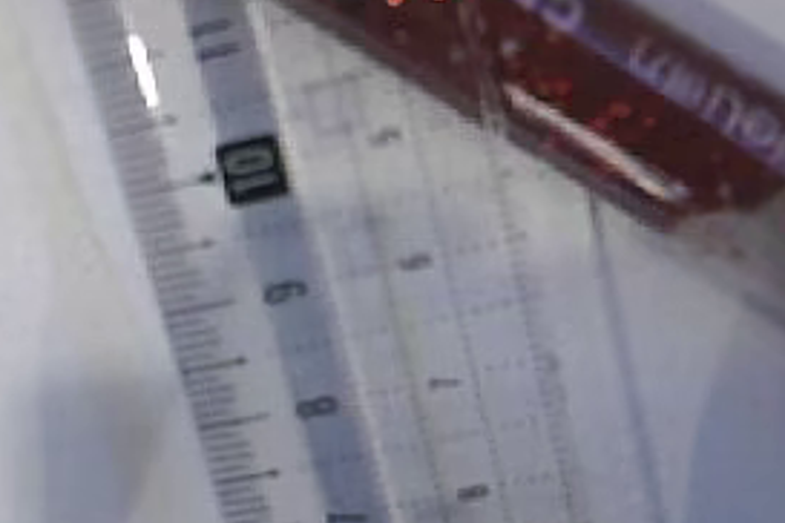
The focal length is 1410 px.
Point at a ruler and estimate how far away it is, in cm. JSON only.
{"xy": [378, 283], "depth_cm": 11.1}
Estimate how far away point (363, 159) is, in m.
0.11
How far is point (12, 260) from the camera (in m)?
0.13
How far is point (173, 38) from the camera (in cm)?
10.5
